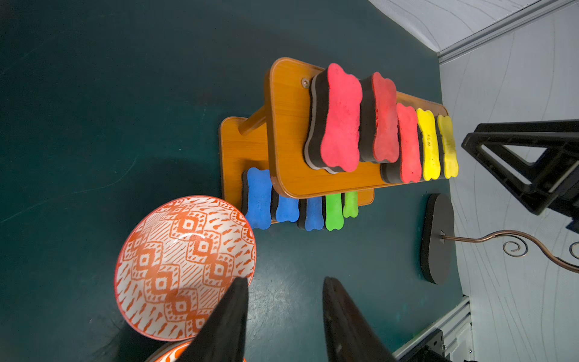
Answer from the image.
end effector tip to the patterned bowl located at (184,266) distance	6.5 in.
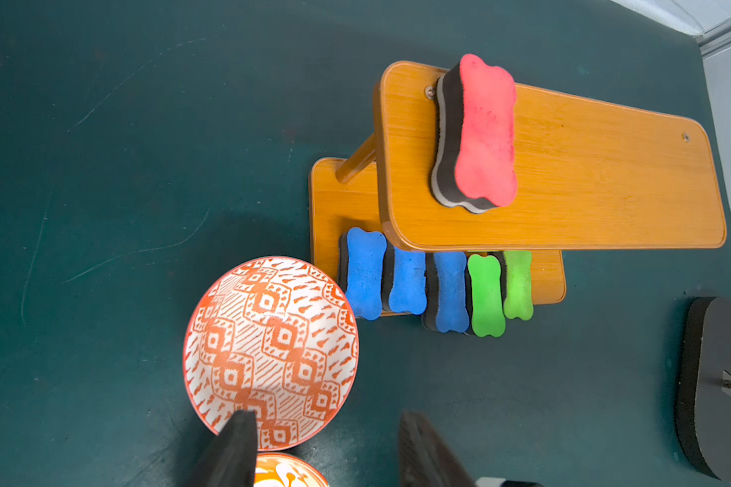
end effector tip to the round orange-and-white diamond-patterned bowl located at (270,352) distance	6.9 in.
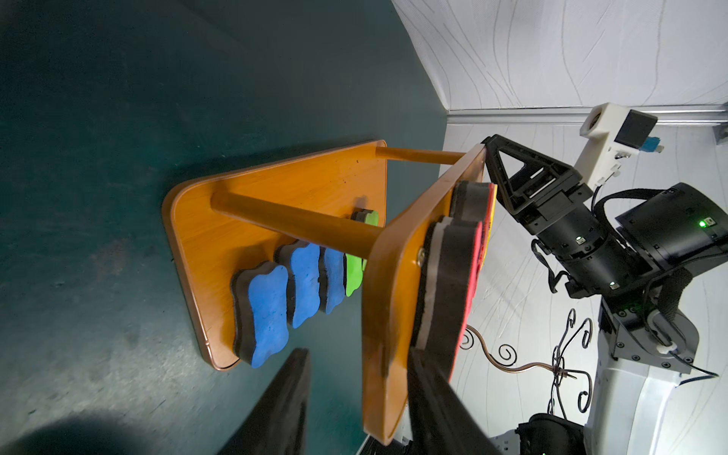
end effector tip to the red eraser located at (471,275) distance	2.1 in.
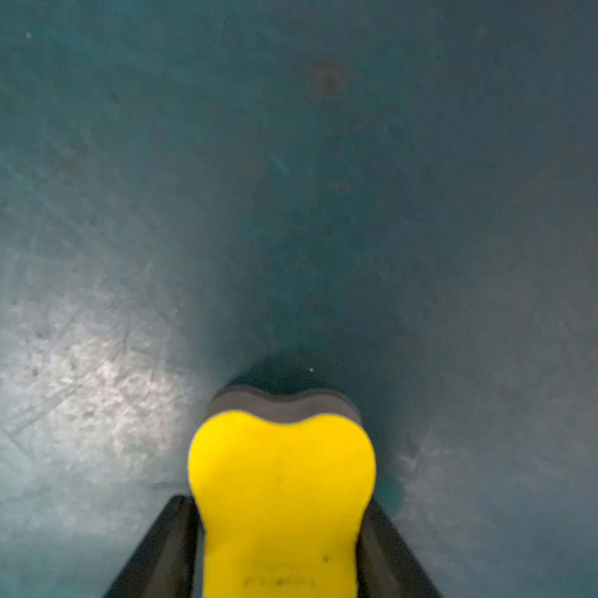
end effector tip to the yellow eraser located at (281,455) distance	1.2 in.
